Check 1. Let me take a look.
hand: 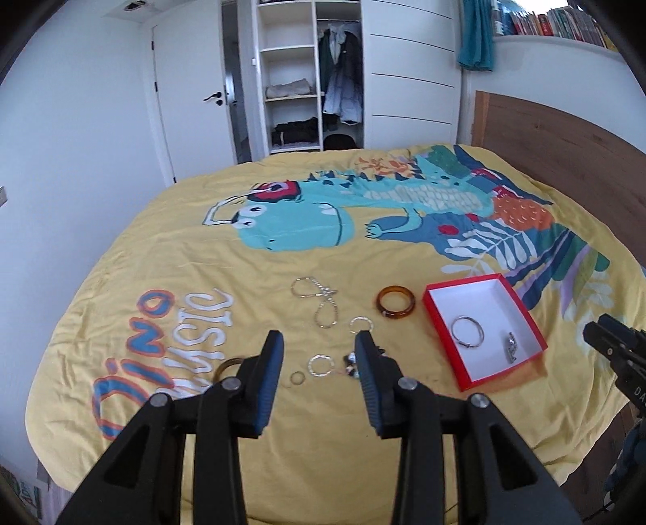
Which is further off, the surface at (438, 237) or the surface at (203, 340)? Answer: surface at (438, 237)
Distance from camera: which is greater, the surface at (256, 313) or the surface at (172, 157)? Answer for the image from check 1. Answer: surface at (172, 157)
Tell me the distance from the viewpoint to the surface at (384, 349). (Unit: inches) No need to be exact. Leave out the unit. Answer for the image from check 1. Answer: 15
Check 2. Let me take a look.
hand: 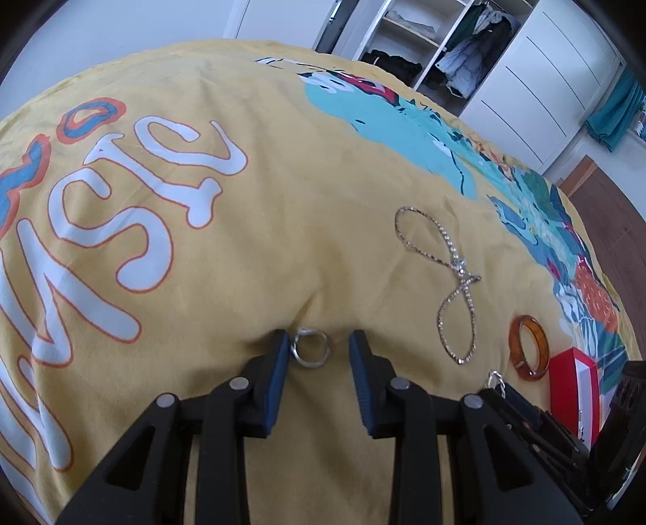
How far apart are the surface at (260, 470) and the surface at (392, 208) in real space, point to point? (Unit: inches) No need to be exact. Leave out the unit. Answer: 8
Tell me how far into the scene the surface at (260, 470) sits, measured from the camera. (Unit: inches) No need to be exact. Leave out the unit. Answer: 3
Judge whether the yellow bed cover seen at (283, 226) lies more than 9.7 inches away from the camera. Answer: No
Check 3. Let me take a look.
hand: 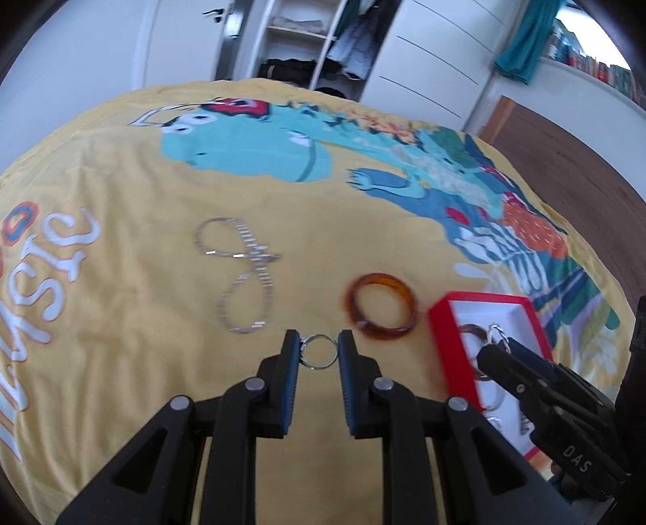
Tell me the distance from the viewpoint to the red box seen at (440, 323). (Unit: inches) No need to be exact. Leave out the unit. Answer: 9
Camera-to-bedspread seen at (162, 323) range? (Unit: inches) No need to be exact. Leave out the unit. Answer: 6
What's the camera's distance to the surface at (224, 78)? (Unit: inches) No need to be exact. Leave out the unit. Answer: 50
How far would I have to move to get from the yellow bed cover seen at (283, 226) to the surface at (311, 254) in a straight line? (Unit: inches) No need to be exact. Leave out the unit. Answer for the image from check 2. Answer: 1
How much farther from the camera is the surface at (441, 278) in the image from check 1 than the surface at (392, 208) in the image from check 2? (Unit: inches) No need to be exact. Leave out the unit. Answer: 12
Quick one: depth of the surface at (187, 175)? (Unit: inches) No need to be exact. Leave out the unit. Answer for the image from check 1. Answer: 77
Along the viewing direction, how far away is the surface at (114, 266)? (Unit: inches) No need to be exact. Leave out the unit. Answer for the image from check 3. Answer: 7
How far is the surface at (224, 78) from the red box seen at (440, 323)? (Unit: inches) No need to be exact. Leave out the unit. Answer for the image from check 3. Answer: 77
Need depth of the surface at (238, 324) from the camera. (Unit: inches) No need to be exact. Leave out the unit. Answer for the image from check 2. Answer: 4
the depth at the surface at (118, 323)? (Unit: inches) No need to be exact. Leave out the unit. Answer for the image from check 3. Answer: 6
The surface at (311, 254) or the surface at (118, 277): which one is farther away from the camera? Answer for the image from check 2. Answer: surface at (311, 254)
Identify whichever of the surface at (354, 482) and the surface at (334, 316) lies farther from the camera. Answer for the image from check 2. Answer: surface at (334, 316)
